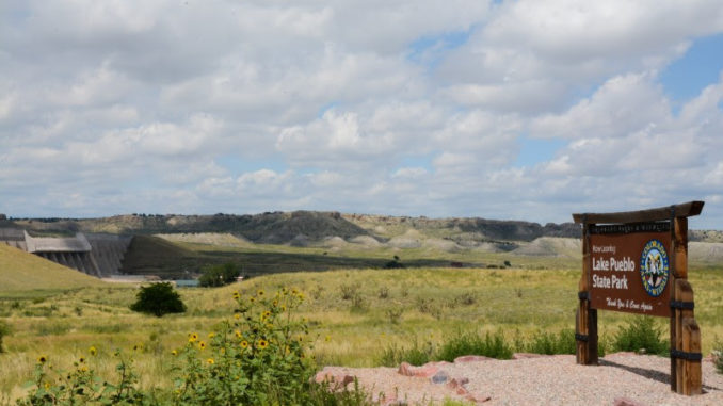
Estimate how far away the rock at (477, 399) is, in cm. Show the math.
Endpoints: (465, 396), (492, 399)
Real size ≈ 36.1 cm
Size in pixels = √((492 - 465)² + (399 - 396)²) = 27 px
Focal length ≈ 680 px
Depth = focal length · real size / size in pixels = 680 · 36.1 / 27 = 909.2 cm
